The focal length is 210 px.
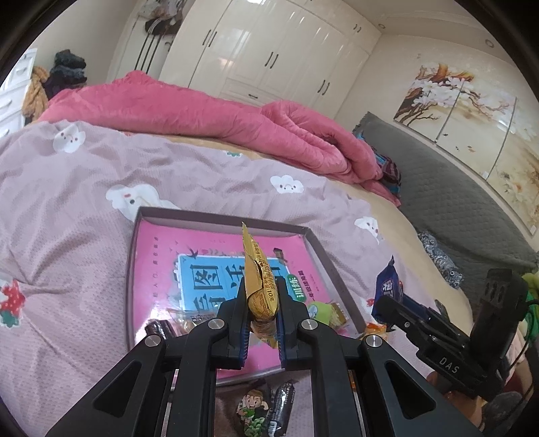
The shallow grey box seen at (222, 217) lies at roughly 31.8 cm from the camera.
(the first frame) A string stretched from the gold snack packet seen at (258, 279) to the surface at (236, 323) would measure 2.6 cm.
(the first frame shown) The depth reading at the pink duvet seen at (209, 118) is 59.9 cm.
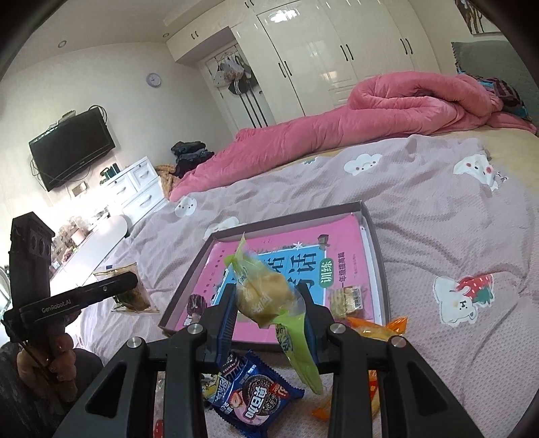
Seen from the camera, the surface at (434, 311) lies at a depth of 15.3 cm.
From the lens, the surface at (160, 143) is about 200.6 cm away.
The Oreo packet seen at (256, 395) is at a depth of 14.3 cm.
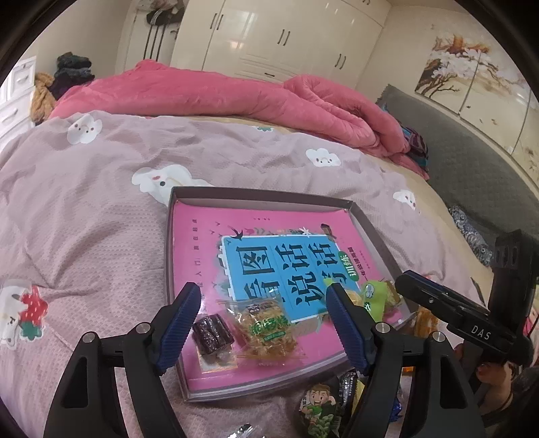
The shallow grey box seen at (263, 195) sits 29.1 cm from the camera.
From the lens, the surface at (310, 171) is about 41.0 cm away.
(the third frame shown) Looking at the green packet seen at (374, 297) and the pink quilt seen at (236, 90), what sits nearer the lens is the green packet.
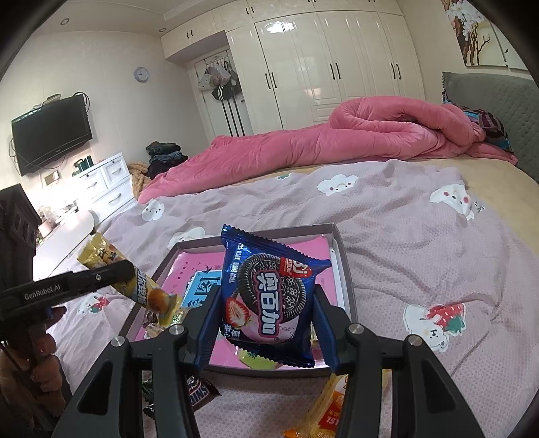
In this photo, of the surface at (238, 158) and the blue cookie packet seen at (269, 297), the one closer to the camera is the blue cookie packet seen at (269, 297).
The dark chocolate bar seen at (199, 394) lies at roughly 15.6 cm from the camera.
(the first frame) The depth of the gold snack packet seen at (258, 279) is 10.0 cm.
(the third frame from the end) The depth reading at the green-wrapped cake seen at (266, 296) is 10.3 cm.
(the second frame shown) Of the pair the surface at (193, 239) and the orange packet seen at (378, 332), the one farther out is the surface at (193, 239).
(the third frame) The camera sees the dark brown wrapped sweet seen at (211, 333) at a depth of 14.4 cm.
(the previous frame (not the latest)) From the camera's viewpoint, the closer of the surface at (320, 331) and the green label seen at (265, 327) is the green label seen at (265, 327).
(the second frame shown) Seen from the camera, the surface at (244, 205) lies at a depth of 51.2 cm.
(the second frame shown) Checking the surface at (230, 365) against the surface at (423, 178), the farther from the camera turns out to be the surface at (423, 178).
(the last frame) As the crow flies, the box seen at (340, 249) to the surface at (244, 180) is 55.1 cm.
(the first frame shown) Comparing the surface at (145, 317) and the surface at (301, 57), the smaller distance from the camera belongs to the surface at (145, 317).
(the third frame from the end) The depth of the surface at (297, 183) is 48.0 cm.
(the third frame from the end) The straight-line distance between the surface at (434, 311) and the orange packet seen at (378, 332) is 9.5 cm.
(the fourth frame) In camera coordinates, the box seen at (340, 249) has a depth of 27.9 cm.
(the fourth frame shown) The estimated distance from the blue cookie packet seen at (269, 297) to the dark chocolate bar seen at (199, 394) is 15.6 cm.
